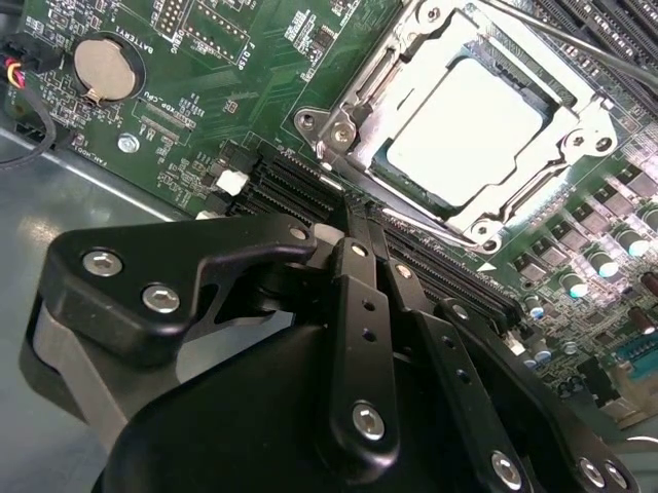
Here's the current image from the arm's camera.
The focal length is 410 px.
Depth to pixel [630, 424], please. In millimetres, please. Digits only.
198
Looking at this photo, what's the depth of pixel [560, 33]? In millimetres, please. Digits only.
127
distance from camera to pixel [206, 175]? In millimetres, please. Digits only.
162
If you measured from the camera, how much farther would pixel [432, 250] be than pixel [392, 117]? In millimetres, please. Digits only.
38
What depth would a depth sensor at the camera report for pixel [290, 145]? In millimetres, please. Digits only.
154
